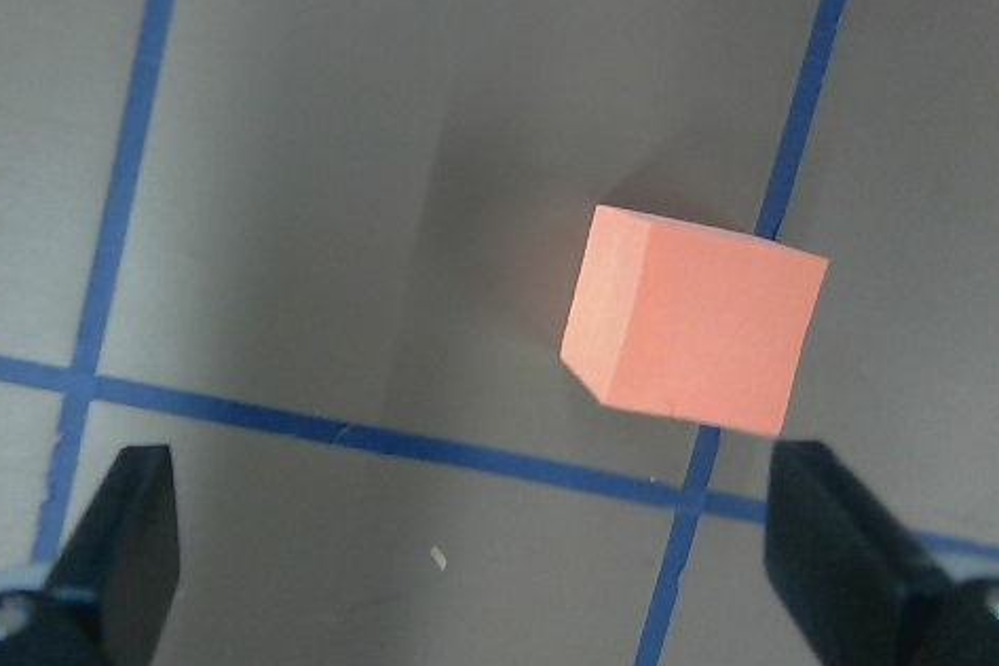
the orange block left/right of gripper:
right
